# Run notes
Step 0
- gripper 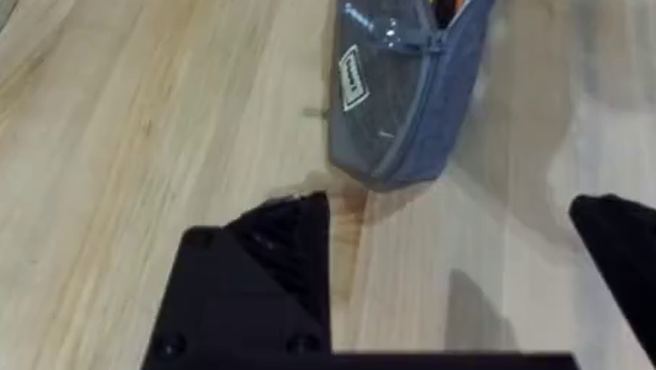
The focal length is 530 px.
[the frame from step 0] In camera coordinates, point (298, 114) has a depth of 14.1 inches.
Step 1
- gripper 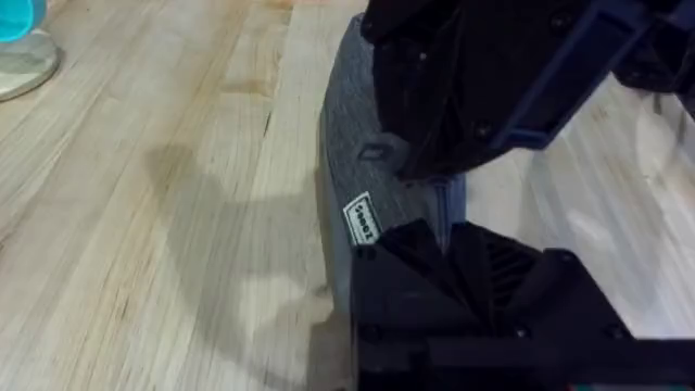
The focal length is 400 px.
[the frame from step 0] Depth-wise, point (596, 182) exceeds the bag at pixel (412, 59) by 3.4 inches.
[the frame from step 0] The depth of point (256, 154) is 13.5 inches.
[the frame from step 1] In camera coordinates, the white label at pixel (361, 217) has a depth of 8.2 inches.
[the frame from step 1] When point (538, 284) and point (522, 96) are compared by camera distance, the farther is point (538, 284).
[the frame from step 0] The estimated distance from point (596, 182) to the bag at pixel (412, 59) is 7.0 inches.
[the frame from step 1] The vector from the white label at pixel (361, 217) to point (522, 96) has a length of 4.4 inches.
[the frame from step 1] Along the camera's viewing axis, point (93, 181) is 10.8 inches out.
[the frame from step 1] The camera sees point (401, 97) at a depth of 6.6 inches.
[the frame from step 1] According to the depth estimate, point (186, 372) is 8.3 inches from the camera.
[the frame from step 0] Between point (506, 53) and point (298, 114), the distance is 6.7 inches.
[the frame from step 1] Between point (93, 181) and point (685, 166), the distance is 20.2 inches.
